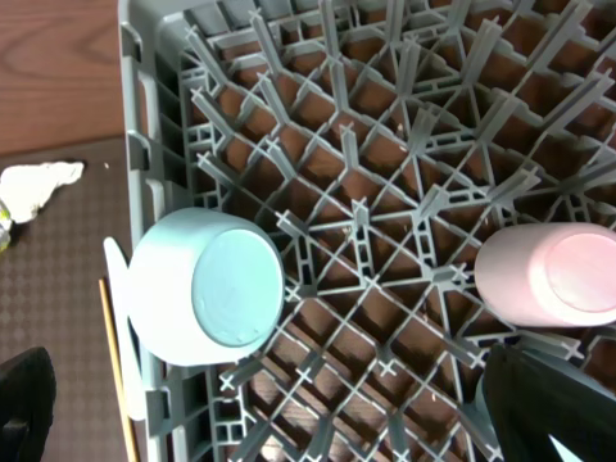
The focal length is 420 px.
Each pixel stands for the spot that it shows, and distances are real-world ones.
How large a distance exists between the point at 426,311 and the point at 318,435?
129mm

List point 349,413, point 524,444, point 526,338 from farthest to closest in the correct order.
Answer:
point 349,413 → point 526,338 → point 524,444

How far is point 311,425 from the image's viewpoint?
1.147 feet

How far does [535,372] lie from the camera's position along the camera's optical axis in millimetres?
79

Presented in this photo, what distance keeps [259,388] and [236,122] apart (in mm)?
241

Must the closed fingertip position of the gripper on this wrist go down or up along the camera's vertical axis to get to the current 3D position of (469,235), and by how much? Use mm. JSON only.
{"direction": "up", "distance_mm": 31}

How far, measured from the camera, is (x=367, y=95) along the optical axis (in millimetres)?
380

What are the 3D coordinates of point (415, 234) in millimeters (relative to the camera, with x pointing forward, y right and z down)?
(348, 86, 3)

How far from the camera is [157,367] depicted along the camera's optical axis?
11.09 inches

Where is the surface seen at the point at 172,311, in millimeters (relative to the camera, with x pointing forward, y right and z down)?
(254, -85, 50)

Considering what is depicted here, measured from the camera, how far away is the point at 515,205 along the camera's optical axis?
1.138ft

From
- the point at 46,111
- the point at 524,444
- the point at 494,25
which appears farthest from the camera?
the point at 46,111

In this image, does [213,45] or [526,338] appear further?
[213,45]

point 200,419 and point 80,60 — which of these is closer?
point 200,419

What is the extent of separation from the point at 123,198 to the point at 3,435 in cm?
36.8

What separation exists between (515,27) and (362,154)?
166 mm

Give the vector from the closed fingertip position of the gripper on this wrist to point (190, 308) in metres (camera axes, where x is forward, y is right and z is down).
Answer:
(0.158, -0.064, 0.014)

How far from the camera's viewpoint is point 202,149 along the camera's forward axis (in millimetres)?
392

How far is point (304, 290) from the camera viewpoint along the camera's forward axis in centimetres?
34.9

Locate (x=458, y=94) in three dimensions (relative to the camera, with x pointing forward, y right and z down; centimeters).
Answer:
(36.0, 12.6, -11.5)

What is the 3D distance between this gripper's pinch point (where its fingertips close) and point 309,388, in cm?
28.0

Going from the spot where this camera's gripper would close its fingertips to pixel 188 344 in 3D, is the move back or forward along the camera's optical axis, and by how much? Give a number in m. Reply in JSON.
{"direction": "forward", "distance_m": 0.166}

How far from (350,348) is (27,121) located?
419 millimetres

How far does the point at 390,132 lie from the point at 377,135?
0.018 metres

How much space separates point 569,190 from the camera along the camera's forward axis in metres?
0.333

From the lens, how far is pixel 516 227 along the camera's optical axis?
30.4 centimetres

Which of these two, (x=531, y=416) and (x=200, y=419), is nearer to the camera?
(x=531, y=416)
